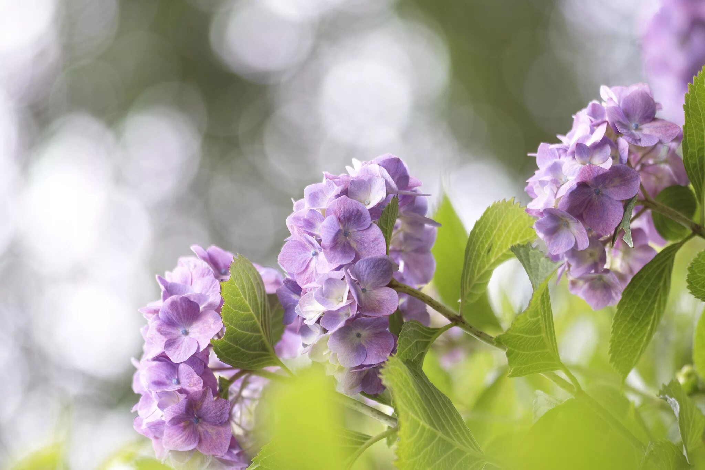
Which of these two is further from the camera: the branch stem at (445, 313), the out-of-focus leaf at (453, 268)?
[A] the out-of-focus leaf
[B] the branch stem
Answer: [A] the out-of-focus leaf
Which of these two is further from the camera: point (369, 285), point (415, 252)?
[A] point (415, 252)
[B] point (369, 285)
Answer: [A] point (415, 252)
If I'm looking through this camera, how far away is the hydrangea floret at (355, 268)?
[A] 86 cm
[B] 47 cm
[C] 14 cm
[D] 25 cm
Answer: [B] 47 cm
